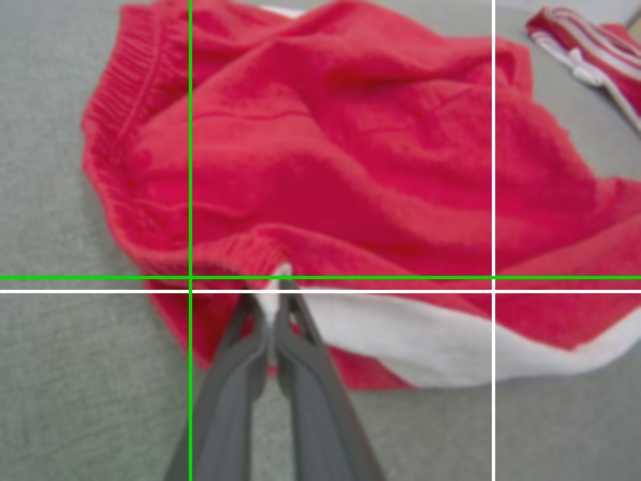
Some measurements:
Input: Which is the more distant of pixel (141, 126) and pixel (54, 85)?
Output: pixel (54, 85)
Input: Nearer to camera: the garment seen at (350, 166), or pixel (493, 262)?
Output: the garment seen at (350, 166)
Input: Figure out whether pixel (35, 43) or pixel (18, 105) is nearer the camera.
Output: pixel (18, 105)
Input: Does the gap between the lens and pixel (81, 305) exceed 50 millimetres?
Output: yes
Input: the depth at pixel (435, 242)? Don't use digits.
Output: one hundred sixty-four millimetres
